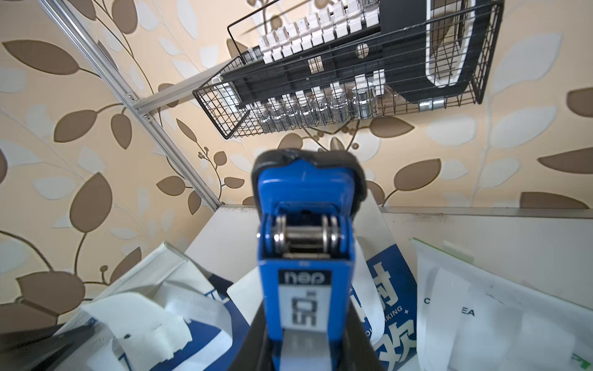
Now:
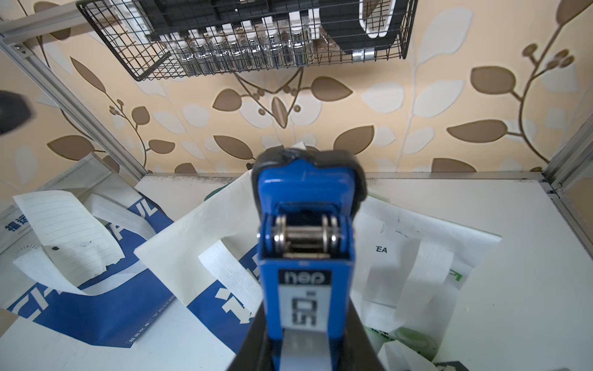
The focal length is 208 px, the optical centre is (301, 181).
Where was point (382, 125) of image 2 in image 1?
[450, 158]
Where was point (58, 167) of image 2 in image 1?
[162, 201]
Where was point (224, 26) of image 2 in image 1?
[297, 92]
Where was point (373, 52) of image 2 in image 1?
[443, 100]
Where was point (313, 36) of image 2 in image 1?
[378, 92]
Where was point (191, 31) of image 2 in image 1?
[270, 99]
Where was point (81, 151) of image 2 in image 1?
[177, 189]
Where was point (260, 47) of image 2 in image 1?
[327, 106]
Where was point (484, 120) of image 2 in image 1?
[590, 147]
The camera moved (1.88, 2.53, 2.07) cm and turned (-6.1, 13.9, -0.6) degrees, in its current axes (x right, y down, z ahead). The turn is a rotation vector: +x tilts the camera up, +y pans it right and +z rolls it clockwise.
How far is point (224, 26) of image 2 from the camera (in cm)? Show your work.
Match in image 1: (297, 92)
Lens distortion: small, but non-square pixels can throw off triangulation
Depth by eye ≈ 24.2 cm
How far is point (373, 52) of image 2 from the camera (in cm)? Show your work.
Match in image 1: (443, 100)
Lens distortion: small, but non-square pixels can throw off triangulation
Depth by eye ≈ 23.1 cm
